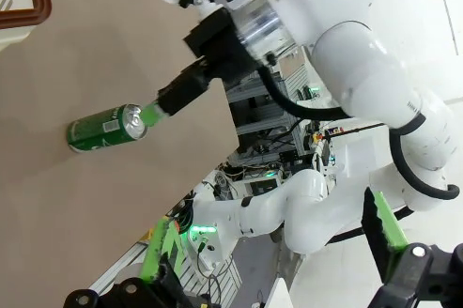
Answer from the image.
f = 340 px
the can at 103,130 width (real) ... 0.050 metres
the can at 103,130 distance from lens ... 0.448 metres
